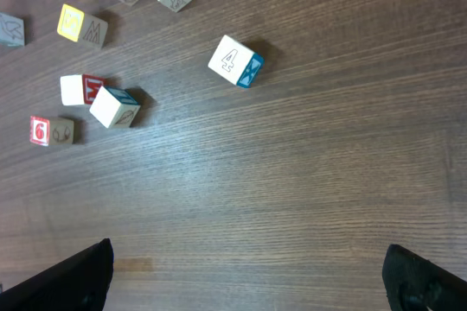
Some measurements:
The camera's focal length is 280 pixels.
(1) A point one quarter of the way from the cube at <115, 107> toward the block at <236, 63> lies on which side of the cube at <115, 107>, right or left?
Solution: right
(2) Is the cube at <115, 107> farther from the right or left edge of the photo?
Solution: right
